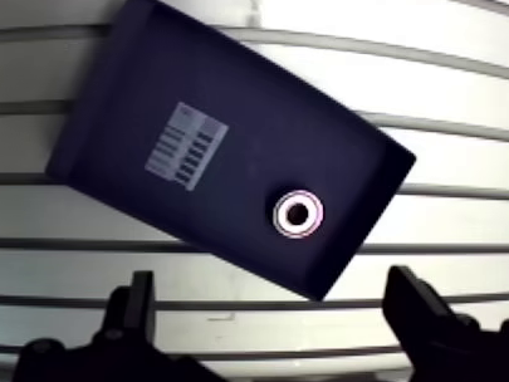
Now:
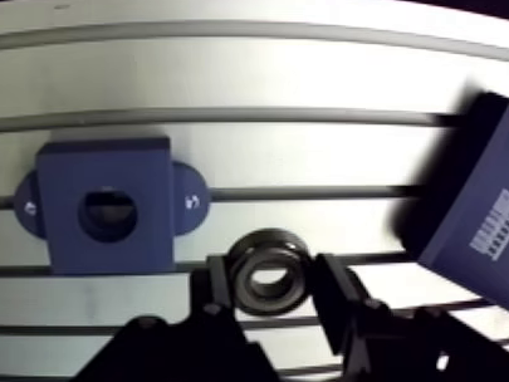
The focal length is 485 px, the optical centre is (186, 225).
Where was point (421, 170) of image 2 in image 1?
[73, 83]
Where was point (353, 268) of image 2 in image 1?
[11, 188]
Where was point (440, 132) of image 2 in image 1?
[91, 43]
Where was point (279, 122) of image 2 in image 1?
out of view
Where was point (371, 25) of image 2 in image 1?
out of view
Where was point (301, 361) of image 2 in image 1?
out of view
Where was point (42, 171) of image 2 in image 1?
out of view
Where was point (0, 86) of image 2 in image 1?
out of view
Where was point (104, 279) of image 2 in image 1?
out of view
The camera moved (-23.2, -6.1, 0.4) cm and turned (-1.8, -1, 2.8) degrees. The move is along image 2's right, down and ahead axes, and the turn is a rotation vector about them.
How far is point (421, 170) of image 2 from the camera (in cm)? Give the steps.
Same point in image 1: (73, 83)
Lens distortion: too large to triangulate
Estimated depth ≈ 29.4 cm
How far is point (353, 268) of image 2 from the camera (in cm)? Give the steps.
Same point in image 1: (11, 188)
Lens distortion: too large to triangulate
Estimated depth ≈ 32.3 cm
